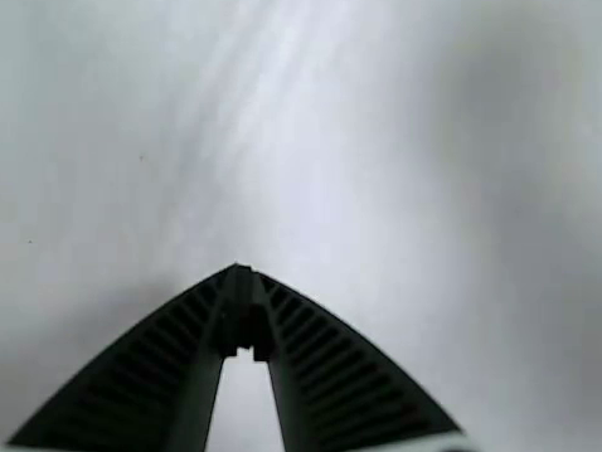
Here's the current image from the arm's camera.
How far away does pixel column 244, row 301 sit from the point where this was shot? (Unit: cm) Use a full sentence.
Measured from the camera, pixel column 244, row 301 is 11.9 centimetres away.
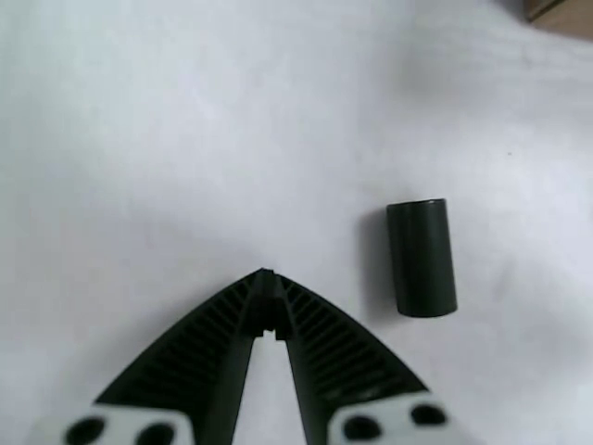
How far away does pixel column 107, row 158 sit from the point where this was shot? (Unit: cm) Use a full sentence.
Measured from the camera, pixel column 107, row 158 is 13.1 centimetres away.
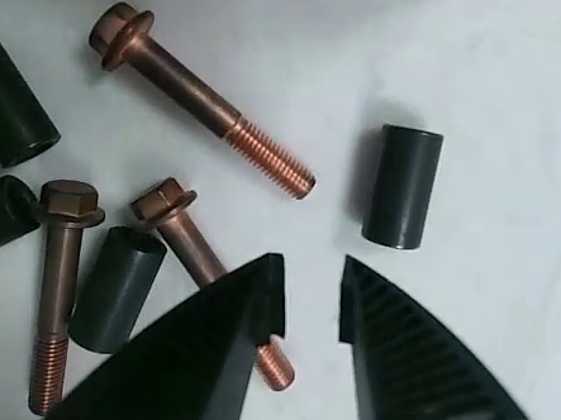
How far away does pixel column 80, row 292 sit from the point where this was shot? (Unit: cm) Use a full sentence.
Measured from the camera, pixel column 80, row 292 is 17.6 centimetres away.
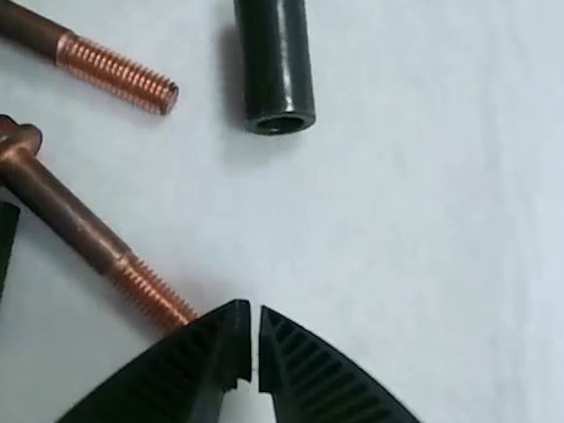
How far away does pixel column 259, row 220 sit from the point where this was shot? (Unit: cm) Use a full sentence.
Measured from the camera, pixel column 259, row 220 is 14.4 centimetres away.
